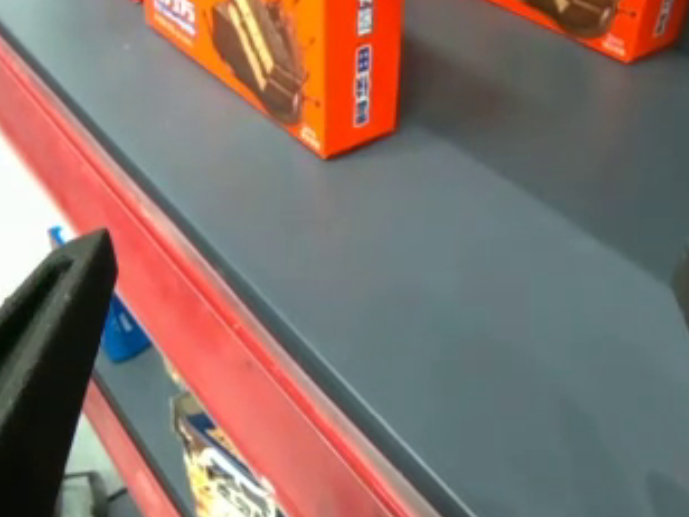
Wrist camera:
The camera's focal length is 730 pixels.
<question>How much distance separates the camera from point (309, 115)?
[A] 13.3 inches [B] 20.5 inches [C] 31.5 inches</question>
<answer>[A] 13.3 inches</answer>
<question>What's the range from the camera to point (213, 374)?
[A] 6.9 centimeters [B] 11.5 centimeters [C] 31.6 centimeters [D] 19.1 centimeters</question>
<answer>[C] 31.6 centimeters</answer>
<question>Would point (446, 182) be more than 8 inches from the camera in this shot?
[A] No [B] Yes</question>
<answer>[B] Yes</answer>
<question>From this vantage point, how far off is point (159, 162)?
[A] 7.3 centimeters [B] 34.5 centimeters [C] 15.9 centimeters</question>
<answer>[B] 34.5 centimeters</answer>
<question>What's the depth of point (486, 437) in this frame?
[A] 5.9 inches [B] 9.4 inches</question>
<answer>[B] 9.4 inches</answer>
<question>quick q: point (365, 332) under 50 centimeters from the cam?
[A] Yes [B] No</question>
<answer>[A] Yes</answer>
